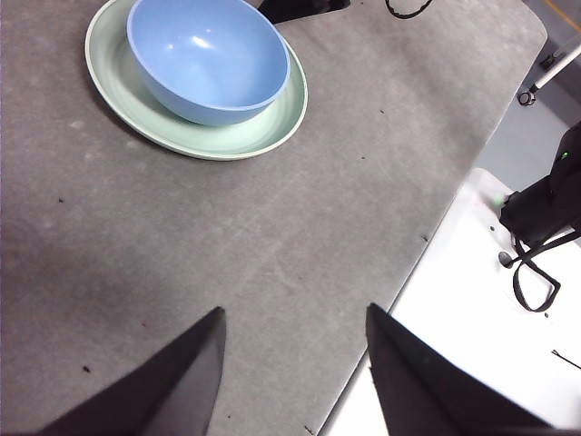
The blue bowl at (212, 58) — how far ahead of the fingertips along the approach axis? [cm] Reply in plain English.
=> Counting only the direction the gripper points, the blue bowl at (212, 58) is ahead of the jaw tips by 34.0 cm.
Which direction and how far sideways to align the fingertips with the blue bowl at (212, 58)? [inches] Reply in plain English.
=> I need to move sideways to line up with the blue bowl at (212, 58), and the move is 3.4 in to the left.
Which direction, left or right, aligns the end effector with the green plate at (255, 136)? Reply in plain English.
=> The side of the gripper that the green plate at (255, 136) is on is the left.
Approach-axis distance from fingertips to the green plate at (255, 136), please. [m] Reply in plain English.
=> Depth-wise, along the approach, the green plate at (255, 136) lies in front of the fingers by 0.291 m.
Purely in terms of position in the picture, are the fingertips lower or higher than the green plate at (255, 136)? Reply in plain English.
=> In the picture, the fingertips appear lower than the green plate at (255, 136).
